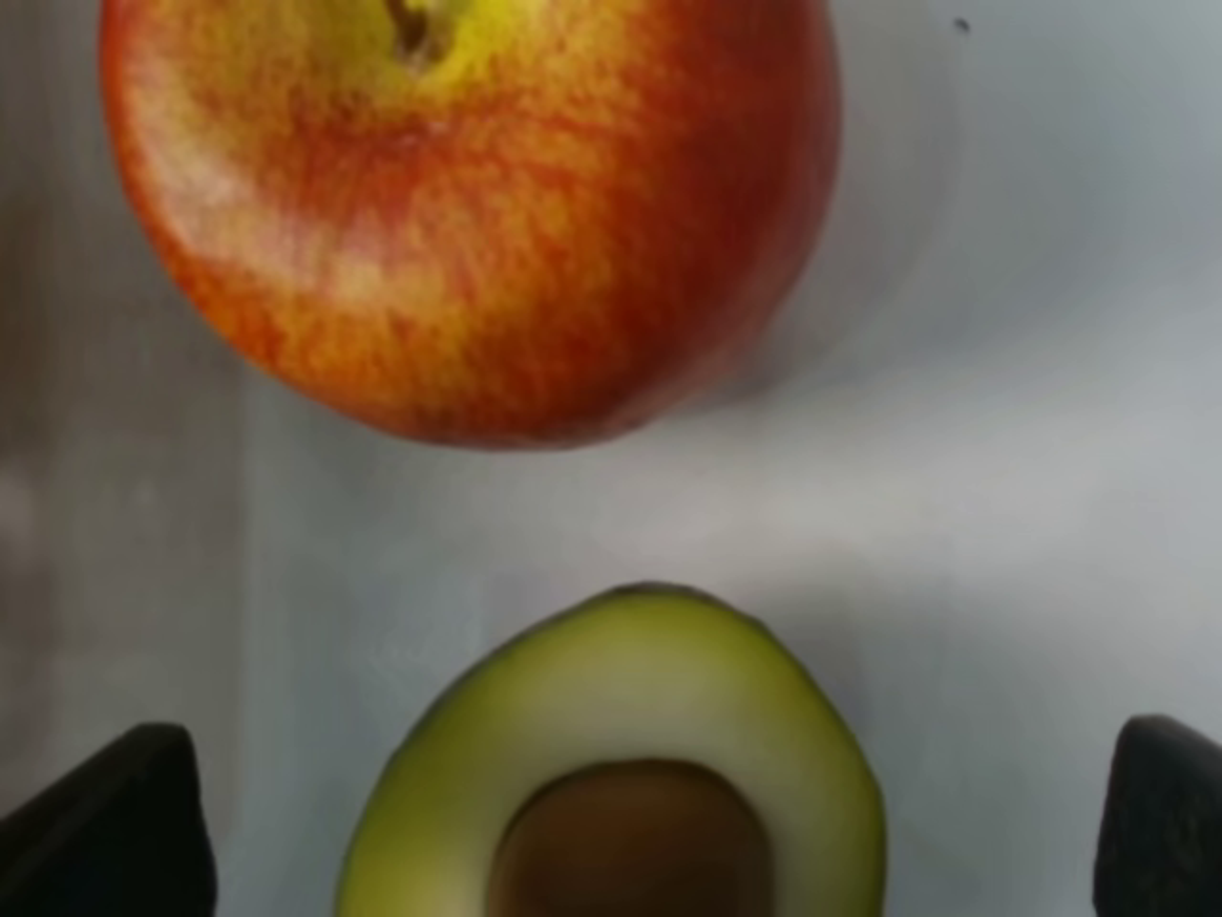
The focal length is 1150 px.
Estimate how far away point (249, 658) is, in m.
0.177
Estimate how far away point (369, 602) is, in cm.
17.5
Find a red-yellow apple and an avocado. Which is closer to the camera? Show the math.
Red-yellow apple: pixel (468, 213), depth: about 10.3 cm
Avocado: pixel (621, 767), depth: about 12.9 cm
Compare the depths: 10.3 < 12.9
Answer: red-yellow apple
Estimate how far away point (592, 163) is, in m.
0.101
